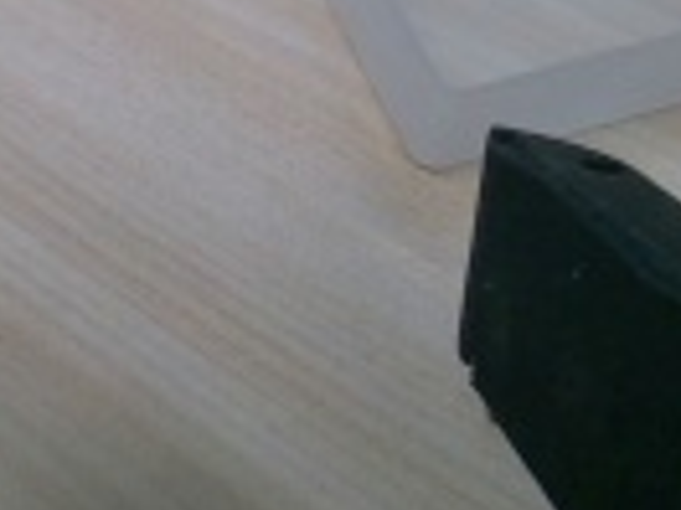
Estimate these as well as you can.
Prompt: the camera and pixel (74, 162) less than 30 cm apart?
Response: Yes

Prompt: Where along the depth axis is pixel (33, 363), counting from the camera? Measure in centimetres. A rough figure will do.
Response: Roughly 14 cm.

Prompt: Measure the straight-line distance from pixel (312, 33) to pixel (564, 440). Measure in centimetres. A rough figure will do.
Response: Somewhere around 9 cm.

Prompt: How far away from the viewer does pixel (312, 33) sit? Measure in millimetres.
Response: Around 171 mm.

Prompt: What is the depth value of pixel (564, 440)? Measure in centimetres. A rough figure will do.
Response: That's 9 cm.

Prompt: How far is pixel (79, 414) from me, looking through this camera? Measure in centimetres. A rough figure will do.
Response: Roughly 14 cm from the viewpoint.

